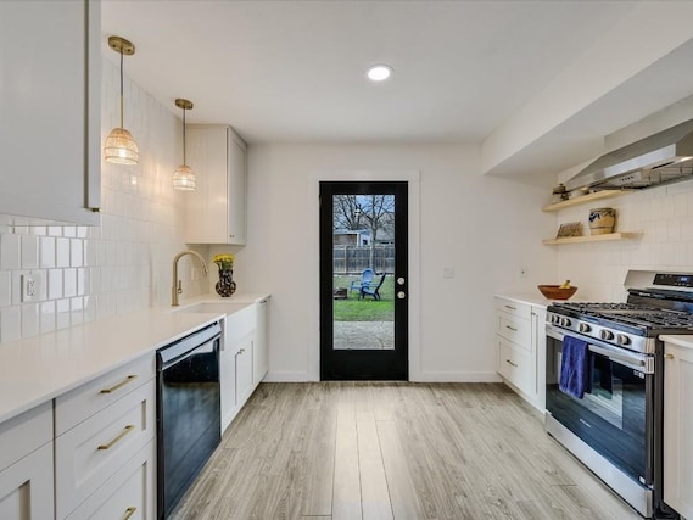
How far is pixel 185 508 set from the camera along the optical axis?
1896 mm

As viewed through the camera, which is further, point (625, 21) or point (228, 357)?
point (228, 357)

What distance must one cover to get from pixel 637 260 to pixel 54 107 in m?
3.57

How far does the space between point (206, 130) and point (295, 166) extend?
0.90 m

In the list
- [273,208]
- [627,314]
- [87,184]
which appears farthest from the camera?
[273,208]

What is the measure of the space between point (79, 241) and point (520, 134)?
3100mm

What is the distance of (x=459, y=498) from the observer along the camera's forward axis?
6.51 ft

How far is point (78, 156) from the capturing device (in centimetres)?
135

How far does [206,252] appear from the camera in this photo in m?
3.71

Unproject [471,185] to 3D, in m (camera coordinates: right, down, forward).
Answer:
(1.30, -0.77, 3.83)

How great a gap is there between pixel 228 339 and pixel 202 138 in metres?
1.84

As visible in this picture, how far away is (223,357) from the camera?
2469mm

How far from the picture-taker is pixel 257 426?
2.79 m

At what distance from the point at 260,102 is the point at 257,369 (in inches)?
89.2

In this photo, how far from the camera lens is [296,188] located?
12.4 ft

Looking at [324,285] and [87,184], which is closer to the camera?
[87,184]

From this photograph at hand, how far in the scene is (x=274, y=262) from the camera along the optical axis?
12.4ft

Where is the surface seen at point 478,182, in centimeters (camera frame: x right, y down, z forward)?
(136, -81, 384)

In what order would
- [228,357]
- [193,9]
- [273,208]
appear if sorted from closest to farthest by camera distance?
[193,9], [228,357], [273,208]

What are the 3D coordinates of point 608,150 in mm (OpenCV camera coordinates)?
(1893, -792, 2679)

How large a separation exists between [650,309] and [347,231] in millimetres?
2499

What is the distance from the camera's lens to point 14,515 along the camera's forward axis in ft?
3.05
